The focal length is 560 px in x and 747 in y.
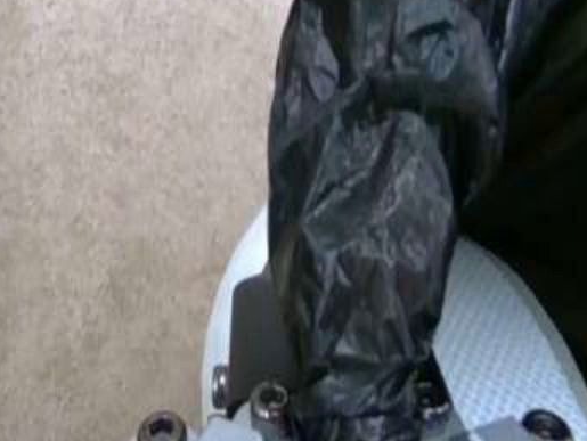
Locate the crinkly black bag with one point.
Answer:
(360, 313)

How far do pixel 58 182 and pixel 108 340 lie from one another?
123 millimetres

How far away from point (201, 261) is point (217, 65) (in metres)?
0.173

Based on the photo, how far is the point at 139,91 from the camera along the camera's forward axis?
559 millimetres

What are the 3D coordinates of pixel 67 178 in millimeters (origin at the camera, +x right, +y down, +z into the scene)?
(-210, -29, 506)

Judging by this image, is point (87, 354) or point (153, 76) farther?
point (153, 76)

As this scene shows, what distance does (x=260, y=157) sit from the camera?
0.572 meters

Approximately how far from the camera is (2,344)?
0.439 metres

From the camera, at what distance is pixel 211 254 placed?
1.707ft

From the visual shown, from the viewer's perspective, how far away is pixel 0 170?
49.0 centimetres

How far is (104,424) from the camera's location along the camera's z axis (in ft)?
1.444

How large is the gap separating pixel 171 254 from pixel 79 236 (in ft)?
0.273

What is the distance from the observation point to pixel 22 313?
17.78 inches

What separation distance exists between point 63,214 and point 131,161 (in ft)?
0.247

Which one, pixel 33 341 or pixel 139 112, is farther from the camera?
pixel 139 112

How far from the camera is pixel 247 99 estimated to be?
0.591m

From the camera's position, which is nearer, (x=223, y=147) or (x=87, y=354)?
(x=87, y=354)

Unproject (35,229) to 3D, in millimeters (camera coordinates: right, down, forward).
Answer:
(-229, 6, 480)
